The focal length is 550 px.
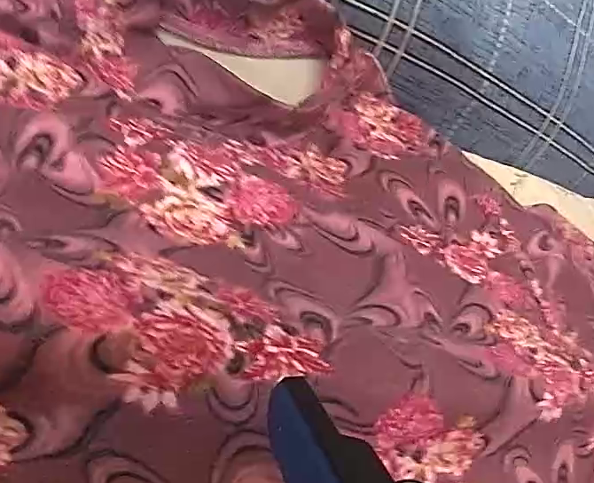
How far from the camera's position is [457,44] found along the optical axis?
0.284m

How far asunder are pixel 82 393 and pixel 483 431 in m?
0.136

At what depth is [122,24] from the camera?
191 mm

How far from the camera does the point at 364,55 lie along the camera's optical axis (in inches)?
9.92

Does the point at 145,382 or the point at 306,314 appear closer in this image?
the point at 145,382

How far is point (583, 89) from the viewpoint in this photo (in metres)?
0.327

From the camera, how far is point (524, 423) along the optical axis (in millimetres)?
191

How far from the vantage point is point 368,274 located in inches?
7.63

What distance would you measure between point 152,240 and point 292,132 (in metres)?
0.095

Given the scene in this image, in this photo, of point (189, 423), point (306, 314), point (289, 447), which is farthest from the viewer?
point (306, 314)

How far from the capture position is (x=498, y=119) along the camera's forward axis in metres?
0.320

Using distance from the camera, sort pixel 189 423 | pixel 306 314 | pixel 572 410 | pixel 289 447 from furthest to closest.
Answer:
pixel 572 410 → pixel 306 314 → pixel 189 423 → pixel 289 447

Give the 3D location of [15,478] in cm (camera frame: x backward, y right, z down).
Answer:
(-9.6, -5.6, 5.1)

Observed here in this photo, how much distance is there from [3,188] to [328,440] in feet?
0.365

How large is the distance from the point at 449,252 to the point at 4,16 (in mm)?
205

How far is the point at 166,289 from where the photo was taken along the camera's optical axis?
0.146m

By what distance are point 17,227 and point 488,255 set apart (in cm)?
20.4

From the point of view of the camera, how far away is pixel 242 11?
0.709ft

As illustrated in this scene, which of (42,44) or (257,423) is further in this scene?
(42,44)

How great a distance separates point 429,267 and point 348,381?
7.7 centimetres

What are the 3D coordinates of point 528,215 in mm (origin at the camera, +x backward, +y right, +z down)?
(-294, 135, -15)

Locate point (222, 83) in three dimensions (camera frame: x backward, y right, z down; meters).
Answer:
(-0.208, -0.027, -0.062)

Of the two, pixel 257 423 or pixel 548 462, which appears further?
pixel 548 462
